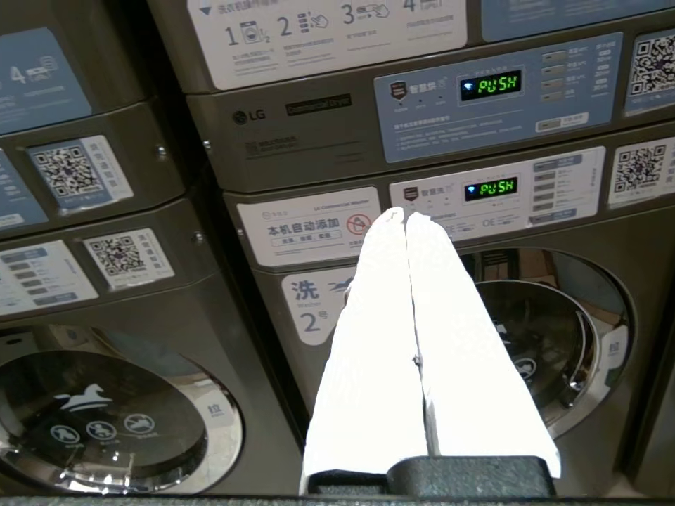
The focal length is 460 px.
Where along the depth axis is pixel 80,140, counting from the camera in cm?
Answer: 58.0
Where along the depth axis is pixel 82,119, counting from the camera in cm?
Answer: 56.7
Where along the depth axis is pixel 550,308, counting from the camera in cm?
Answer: 74.8
